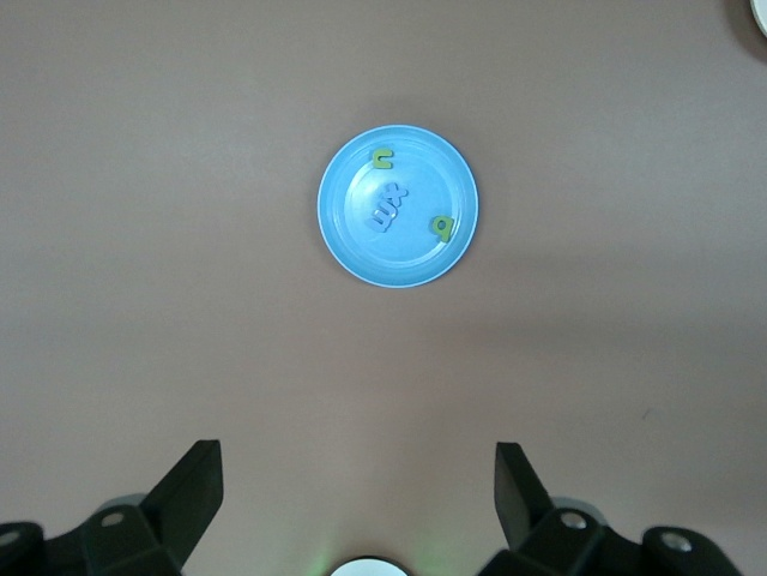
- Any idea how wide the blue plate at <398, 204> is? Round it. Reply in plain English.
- Around 20 cm, I'd say.
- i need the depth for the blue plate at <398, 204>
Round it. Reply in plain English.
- 59 cm from the camera.
